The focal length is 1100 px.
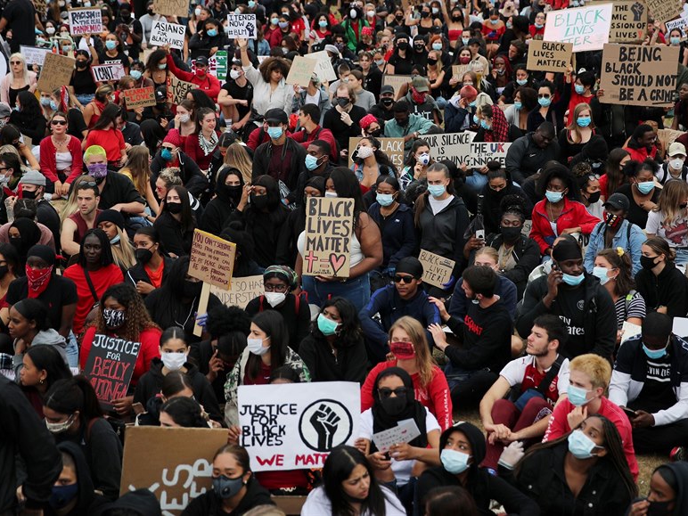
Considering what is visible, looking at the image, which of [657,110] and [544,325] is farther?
[657,110]

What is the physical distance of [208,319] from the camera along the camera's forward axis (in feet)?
28.6

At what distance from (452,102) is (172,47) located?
6.01 metres

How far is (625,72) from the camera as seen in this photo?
14.6m

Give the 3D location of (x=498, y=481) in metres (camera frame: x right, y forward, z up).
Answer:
(0.91, 6.47, -1.31)

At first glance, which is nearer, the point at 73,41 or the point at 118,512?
the point at 118,512

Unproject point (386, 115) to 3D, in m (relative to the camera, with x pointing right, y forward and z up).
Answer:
(0.61, 15.83, 2.04)

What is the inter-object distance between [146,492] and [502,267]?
16.4 ft

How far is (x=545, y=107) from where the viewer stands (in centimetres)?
1544

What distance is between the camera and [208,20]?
21.6 m

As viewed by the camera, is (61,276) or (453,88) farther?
(453,88)

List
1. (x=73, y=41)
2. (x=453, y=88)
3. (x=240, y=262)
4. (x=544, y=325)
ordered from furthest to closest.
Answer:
1. (x=73, y=41)
2. (x=453, y=88)
3. (x=240, y=262)
4. (x=544, y=325)

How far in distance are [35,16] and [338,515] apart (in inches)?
701

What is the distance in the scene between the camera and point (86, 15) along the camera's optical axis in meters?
21.2

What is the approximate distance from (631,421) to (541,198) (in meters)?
4.29

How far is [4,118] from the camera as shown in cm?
1460

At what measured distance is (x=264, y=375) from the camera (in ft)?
25.8

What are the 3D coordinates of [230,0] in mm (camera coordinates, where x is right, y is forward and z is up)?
(-2869, 27910, 6505)

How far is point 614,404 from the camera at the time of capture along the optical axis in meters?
7.57

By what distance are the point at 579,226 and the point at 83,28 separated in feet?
43.9

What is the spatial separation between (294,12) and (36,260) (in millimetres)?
16056

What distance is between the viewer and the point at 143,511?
6046 millimetres

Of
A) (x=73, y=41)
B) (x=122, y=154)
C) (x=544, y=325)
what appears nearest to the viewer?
(x=544, y=325)
